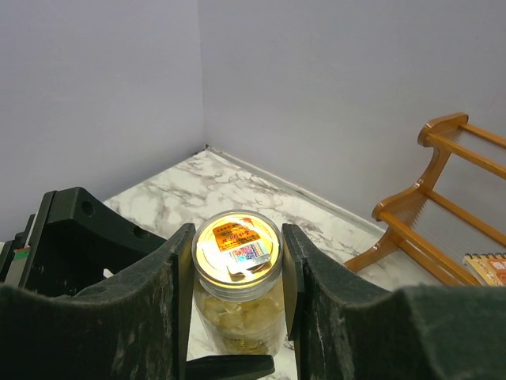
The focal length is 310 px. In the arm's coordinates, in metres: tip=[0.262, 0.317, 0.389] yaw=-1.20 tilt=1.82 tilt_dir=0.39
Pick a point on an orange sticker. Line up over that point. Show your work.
Orange sticker: pixel (231, 235)
Spot straight below the gripper: (240, 229)
Offset right in the picture: about -0.003 m
Offset up in the picture: about -0.012 m
Picture right, in the arm's axes = (cos(yaw), sin(yaw)) = (cos(-1.20), sin(-1.20)) = (0.362, -0.932)
Picture up, in the arm's axes = (-sin(yaw), cos(yaw)) = (0.932, 0.362)
Move = offset right * picture right + offset up * picture up = -0.003 * (0.362, -0.932) + (-0.012) * (0.932, 0.362) = (-0.012, -0.002) m
Goal = tip + move = (0.262, 0.317) + (-0.012, -0.002) = (0.250, 0.315) m
Distance to move = sqrt((-0.012)^2 + (-0.002)^2) = 0.012 m
Lined up already (within 0.02 m)? 0.012 < 0.02, so yes
